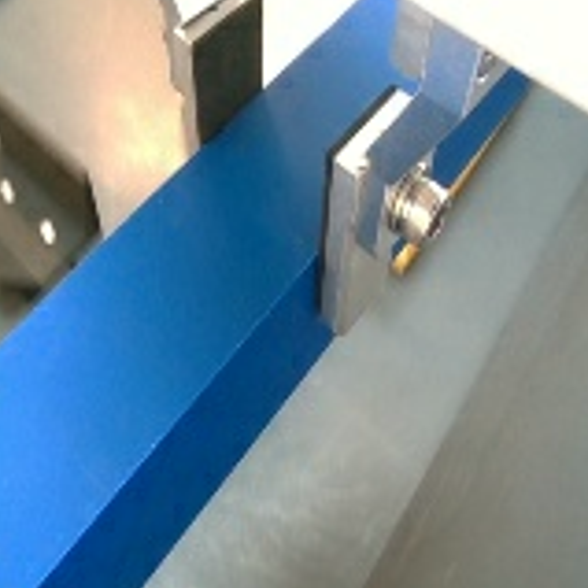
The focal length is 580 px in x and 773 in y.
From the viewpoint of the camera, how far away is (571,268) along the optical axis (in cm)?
41.5

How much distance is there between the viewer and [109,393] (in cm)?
11.0

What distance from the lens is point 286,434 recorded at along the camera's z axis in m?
0.374

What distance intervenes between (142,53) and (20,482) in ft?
1.629

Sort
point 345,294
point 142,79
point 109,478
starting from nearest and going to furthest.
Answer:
point 109,478 < point 345,294 < point 142,79

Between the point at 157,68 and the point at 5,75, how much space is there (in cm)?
14.0

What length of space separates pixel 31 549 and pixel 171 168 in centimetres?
40.6

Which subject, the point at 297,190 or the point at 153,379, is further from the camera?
the point at 297,190

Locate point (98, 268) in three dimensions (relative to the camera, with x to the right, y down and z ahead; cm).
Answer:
(-4.3, -0.4, 12.5)

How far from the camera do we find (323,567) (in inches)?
13.22

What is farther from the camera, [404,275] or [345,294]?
[404,275]

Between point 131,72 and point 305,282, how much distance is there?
18.11 inches

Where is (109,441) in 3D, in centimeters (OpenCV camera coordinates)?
(-3.5, 2.1, 10.5)

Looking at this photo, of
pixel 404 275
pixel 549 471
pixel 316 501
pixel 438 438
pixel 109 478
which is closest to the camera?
pixel 109 478

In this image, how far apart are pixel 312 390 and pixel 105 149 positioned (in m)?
0.242

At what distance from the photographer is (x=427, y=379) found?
15.78 inches

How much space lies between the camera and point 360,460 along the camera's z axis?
0.370 metres

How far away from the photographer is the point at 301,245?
5.07 inches

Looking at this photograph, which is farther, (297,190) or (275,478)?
(275,478)

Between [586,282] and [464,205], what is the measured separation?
0.112 m

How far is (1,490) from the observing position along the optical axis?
100mm

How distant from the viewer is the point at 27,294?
410 millimetres

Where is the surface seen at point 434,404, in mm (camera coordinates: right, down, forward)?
(94, 56, 392)
